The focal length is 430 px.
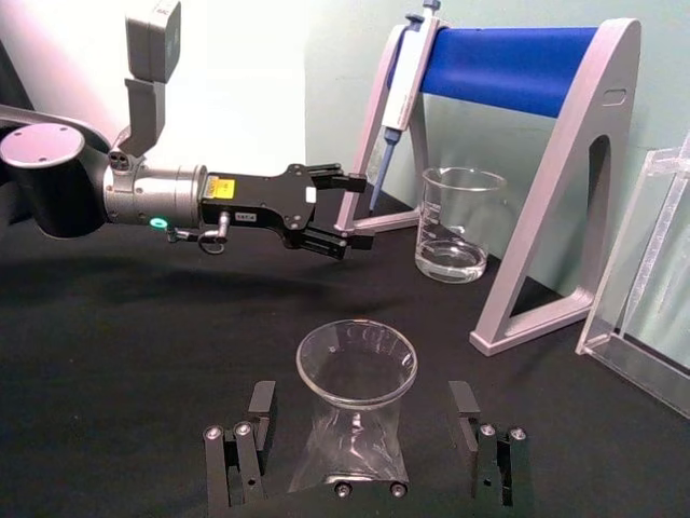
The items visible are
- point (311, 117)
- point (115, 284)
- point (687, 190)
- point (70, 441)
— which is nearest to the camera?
point (70, 441)

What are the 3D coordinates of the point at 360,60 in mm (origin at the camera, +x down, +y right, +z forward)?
(-364, 33, 777)

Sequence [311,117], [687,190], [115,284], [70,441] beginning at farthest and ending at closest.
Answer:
[311,117], [115,284], [687,190], [70,441]

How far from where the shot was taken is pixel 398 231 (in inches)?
24.74

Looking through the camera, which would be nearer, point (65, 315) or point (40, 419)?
point (40, 419)

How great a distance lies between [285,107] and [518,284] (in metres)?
0.83

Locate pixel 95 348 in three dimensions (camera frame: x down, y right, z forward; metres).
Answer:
(0.079, -0.219, 0.374)

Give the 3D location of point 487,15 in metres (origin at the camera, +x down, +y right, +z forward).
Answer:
(-0.292, 0.174, 0.504)

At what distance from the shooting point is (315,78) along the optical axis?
95.8 centimetres

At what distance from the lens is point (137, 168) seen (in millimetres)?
340

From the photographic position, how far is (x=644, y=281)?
34.8 centimetres

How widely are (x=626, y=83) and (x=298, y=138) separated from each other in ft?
2.78

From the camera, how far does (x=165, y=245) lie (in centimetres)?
55.4

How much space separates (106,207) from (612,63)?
1.305 feet

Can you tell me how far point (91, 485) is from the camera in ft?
0.86

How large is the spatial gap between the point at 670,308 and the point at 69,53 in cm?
104.6

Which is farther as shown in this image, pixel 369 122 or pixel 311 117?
pixel 311 117

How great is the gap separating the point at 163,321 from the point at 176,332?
0.087 ft

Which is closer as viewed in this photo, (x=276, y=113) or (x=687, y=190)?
(x=687, y=190)

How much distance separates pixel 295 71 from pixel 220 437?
1002 mm

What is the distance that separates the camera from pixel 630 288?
1.234ft

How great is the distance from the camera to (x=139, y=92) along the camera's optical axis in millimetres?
278

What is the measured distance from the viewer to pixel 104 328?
0.40 metres
